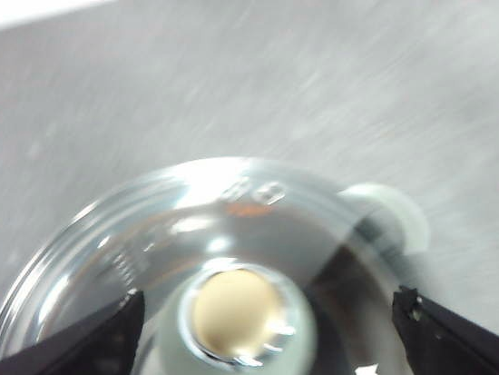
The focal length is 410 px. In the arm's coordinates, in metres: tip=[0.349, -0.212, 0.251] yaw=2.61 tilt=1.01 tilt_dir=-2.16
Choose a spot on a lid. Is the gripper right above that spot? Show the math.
Lid: pixel (200, 231)
Going straight down, the gripper lands at: (261, 355)
Gap right in the picture ≈ -0.039 m
Gap up in the picture ≈ 0.113 m
Picture right, in the arm's axes = (cos(yaw), sin(yaw)) = (cos(2.61), sin(2.61)) = (-0.862, 0.507)
Picture up, in the arm's axes = (-sin(yaw), cos(yaw)) = (-0.507, -0.862)
Move = gap right × picture right + gap up × picture up = -0.039 × (-0.862, 0.507) + 0.113 × (-0.507, -0.862) = (-0.024, -0.117) m
Target = tip + move = (0.349, -0.212) + (-0.024, -0.117) = (0.325, -0.329) m
Length of the move = √((-0.024)² + (-0.117)²) = 0.119 m
Lined up (within 0.02 m)? 0.119 ≥ 0.02, so no
